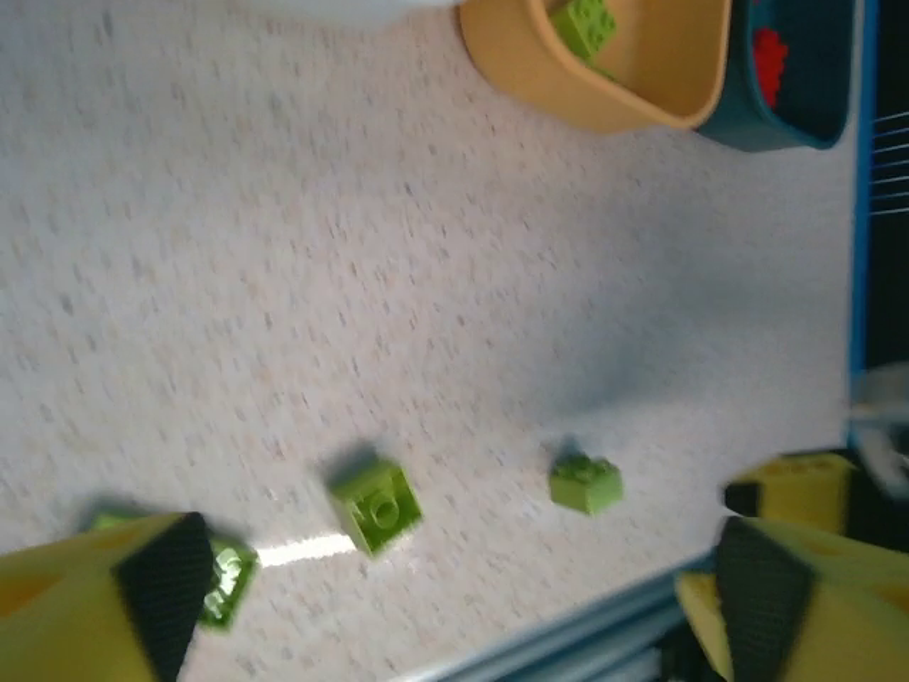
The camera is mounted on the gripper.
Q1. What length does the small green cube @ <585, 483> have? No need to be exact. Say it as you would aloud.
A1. Forty-five millimetres

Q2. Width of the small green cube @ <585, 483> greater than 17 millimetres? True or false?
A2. True

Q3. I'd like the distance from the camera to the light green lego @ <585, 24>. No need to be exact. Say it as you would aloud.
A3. Three hundred seventeen millimetres

